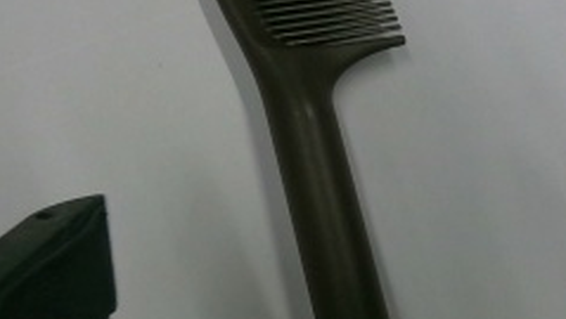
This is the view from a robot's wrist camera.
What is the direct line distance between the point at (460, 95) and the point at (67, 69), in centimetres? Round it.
11 centimetres

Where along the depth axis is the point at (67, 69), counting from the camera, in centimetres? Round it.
15 centimetres

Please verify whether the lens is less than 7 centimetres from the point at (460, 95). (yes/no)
No

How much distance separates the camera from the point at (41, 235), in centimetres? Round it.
8 centimetres

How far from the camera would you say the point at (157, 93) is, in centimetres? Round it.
15 centimetres

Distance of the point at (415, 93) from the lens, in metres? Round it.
0.15 metres

